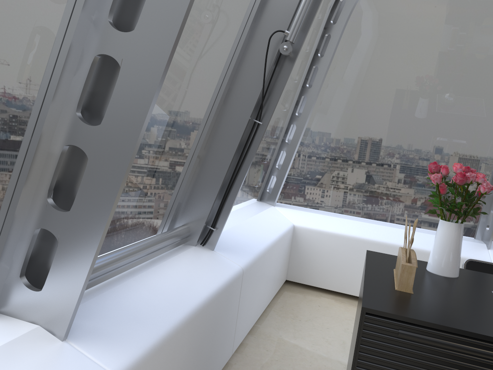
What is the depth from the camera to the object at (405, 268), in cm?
205.5
